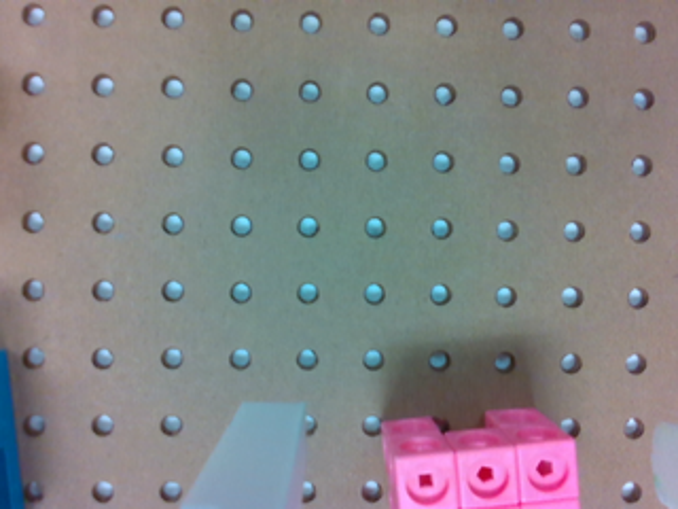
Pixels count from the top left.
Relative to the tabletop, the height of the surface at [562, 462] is 1.4 inches.
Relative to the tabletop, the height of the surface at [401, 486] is 1.4 inches.
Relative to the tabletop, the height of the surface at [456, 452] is 1.5 inches.
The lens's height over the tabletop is 9.4 inches.
